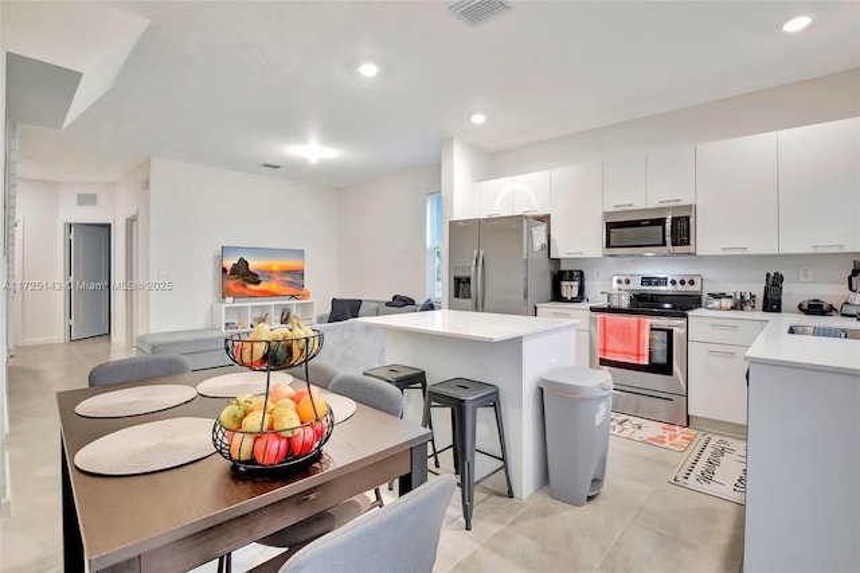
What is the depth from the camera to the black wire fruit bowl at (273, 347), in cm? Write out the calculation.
Edges: (226, 353), (323, 340)
Real size across the line of sight ≈ 24.5 cm
Apparent size = √((323 - 226)² + (353 - 340)²) = 98 px
Focal length ≈ 430 px
Distance from the camera = focal length × real size / apparent size = 430 × 24.5 / 98 = 107.5 cm
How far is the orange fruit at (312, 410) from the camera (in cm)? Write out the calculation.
Edges: (296, 409), (328, 409)
Real size across the line of sight ≈ 7.9 cm
Apparent size = 328 - 296 = 32 px
Distance from the camera = focal length × real size / apparent size = 430 × 7.9 / 32 = 106.2 cm
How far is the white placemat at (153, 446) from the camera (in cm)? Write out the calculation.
Edges: (74, 463), (213, 435)
Real size across the line of sight ≈ 36.9 cm
Apparent size = √((213 - 74)² + (463 - 435)²) = 142 px
Distance from the camera = focal length × real size / apparent size = 430 × 36.9 / 142 = 111.7 cm
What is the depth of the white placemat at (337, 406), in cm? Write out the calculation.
Edges: (323, 392), (339, 424)
Real size across the line of sight ≈ 12.5 cm
Apparent size = √((339 - 323)² + (424 - 392)²) = 36 px
Distance from the camera = focal length × real size / apparent size = 430 × 12.5 / 36 = 149.3 cm
